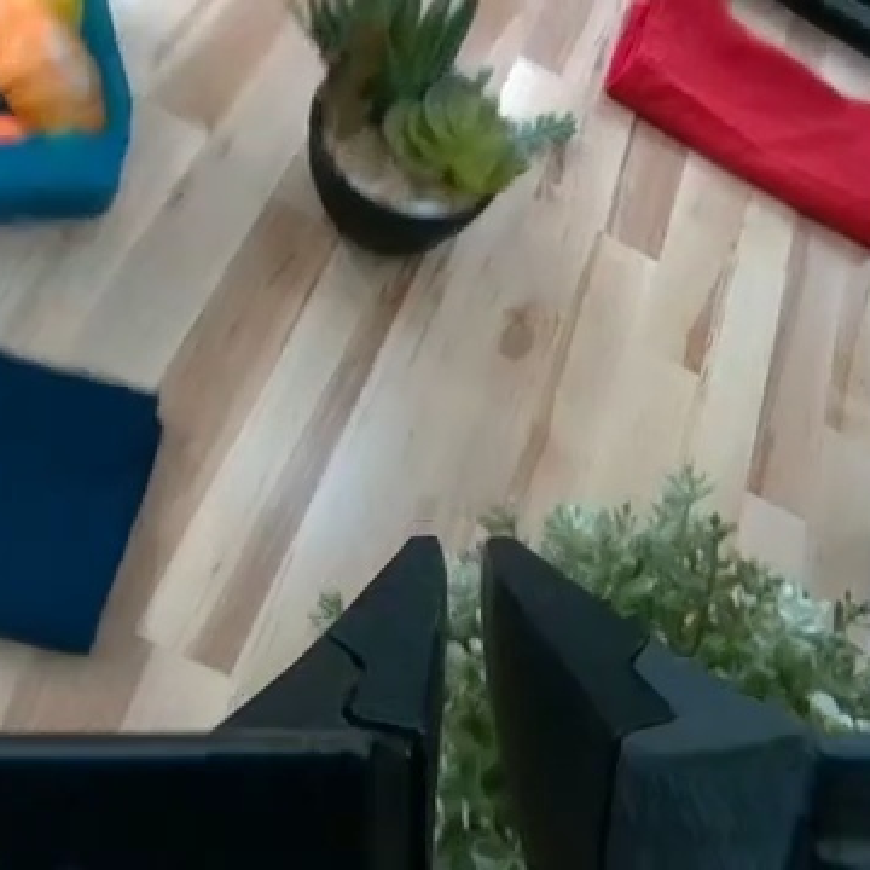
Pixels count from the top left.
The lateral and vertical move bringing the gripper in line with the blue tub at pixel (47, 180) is 168 millimetres to the left and 47 millimetres up.
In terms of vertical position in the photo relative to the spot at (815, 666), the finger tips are further up.
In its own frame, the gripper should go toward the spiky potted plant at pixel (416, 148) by 5 millimetres to the left and 60 millimetres up.
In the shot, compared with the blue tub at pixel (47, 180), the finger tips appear lower.
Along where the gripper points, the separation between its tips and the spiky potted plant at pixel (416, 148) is 297 millimetres.
